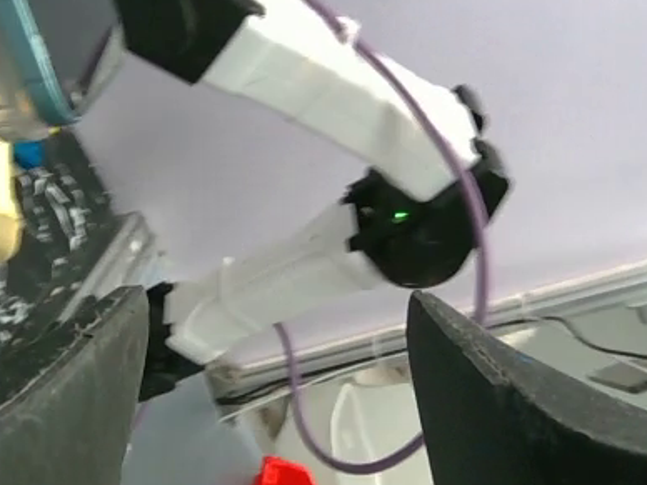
1. How far away does the surface at (537, 115) sit from the point where this was shot? Give it in centimetres. Say it as you would aloud.
Seventy-eight centimetres
2. How much farther from the viewer is the surface at (34, 279) than the surface at (616, 447)? Give it in centimetres. Say it as you would aloud.
Fifty-six centimetres
3. What's the distance from my viewpoint to the surface at (185, 452)? Give it in centimetres. Say it as you would aloud.
Eighty-two centimetres
4. What's the depth of the surface at (577, 109) in this frame? Give it in centimetres. Say it as you would aloud.
Seventy-seven centimetres
5. Distance from the surface at (537, 115) to the surface at (577, 109)? Give it in centimetres. Say it as you would aloud.
Five centimetres
6. Work out how far the surface at (209, 227) is from the surface at (185, 452). Give it in centimetres. Say it as you would aloud.
Twenty-nine centimetres
7. how far away is the surface at (351, 290) from the camera in this shot
Give it in centimetres. Say it as you would aloud.
Fifty-two centimetres
8. How far is the surface at (209, 227) from where the picture was taken? Give it in centimetres. Say it as you would aloud.
Eighty-eight centimetres
